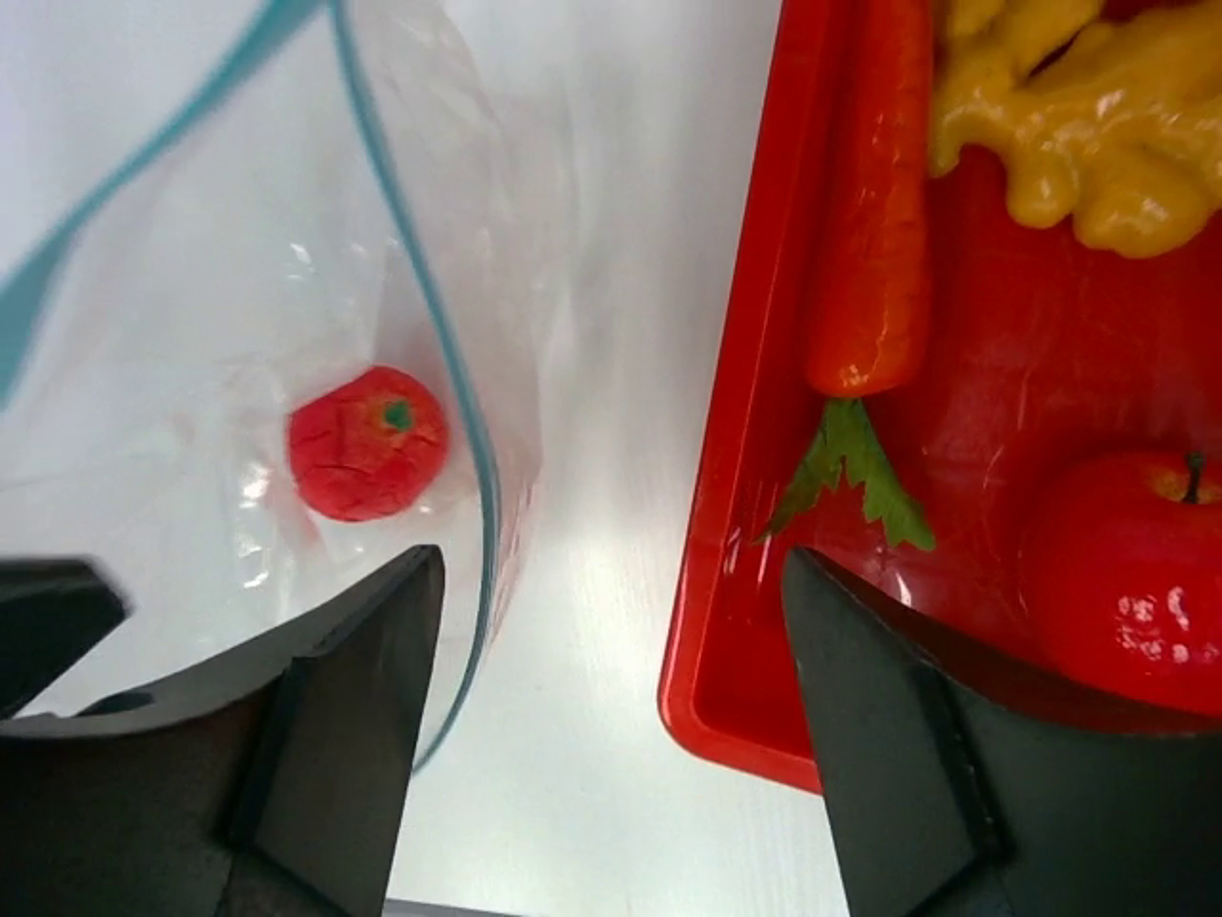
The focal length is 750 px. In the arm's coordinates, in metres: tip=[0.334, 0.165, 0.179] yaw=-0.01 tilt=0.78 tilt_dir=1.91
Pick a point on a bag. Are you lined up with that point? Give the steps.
Bag: at (337, 214)
Spot straight below the gripper: (707, 487)
Gap right in the picture ≈ -0.189 m
Gap up in the picture ≈ 0.106 m
Picture right, in the arm's axes = (cos(yaw), sin(yaw)) = (cos(-0.01), sin(-0.01)) = (1.000, -0.010)
Picture up, in the arm's axes = (-sin(yaw), cos(yaw)) = (0.010, 1.000)
Move = gap right × picture right + gap up × picture up = -0.189 × (1.000, -0.010) + 0.106 × (0.010, 1.000) = (-0.188, 0.108) m
Target = tip + move = (0.334, 0.165) + (-0.188, 0.108) = (0.146, 0.273) m
Length of the move = √((-0.188)² + 0.108²) = 0.217 m
Lined up (within 0.02 m)? 0.217 ≥ 0.02, so no
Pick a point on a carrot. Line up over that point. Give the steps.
Carrot: at (867, 310)
Spot straight below the gripper: (707, 487)
Gap right in the picture ≈ 0.045 m
Gap up in the picture ≈ 0.055 m
Picture right, in the arm's axes = (cos(yaw), sin(yaw)) = (cos(-0.01), sin(-0.01)) = (1.000, -0.010)
Picture up, in the arm's axes = (-sin(yaw), cos(yaw)) = (0.010, 1.000)
Move = gap right × picture right + gap up × picture up = 0.045 × (1.000, -0.010) + 0.055 × (0.010, 1.000) = (0.046, 0.055) m
Target = tip + move = (0.334, 0.165) + (0.046, 0.055) = (0.380, 0.220) m
Length of the move = √(0.046² + 0.055²) = 0.072 m
Lined up before the move (within 0.02 m)? 0.072 ≥ 0.02, so no
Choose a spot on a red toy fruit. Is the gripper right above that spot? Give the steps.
Red toy fruit: at (371, 440)
Spot straight below the gripper: (707, 487)
Gap right in the picture ≈ -0.132 m
Gap up in the picture ≈ 0.010 m
Picture right, in the arm's axes = (cos(yaw), sin(yaw)) = (cos(-0.01), sin(-0.01)) = (1.000, -0.010)
Picture up, in the arm's axes = (-sin(yaw), cos(yaw)) = (0.010, 1.000)
Move = gap right × picture right + gap up × picture up = -0.132 × (1.000, -0.010) + 0.010 × (0.010, 1.000) = (-0.132, 0.011) m
Target = tip + move = (0.334, 0.165) + (-0.132, 0.011) = (0.202, 0.176) m
Length of the move = √((-0.132)² + 0.011²) = 0.132 m
Lined up (within 0.02 m)? 0.132 ≥ 0.02, so no
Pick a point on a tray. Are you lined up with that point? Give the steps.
Tray: at (1072, 352)
Spot straight below the gripper: (707, 487)
Gap right in the picture ≈ 0.115 m
Gap up in the picture ≈ 0.042 m
Picture right, in the arm's axes = (cos(yaw), sin(yaw)) = (cos(-0.01), sin(-0.01)) = (1.000, -0.010)
Picture up, in the arm's axes = (-sin(yaw), cos(yaw)) = (0.010, 1.000)
Move = gap right × picture right + gap up × picture up = 0.115 × (1.000, -0.010) + 0.042 × (0.010, 1.000) = (0.115, 0.041) m
Target = tip + move = (0.334, 0.165) + (0.115, 0.041) = (0.449, 0.206) m
Length of the move = √(0.115² + 0.041²) = 0.122 m
Lined up (within 0.02 m)? 0.122 ≥ 0.02, so no
